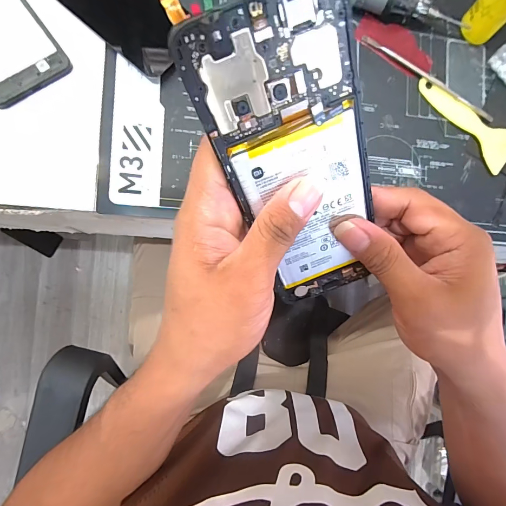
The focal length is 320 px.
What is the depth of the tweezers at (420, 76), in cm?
33.6
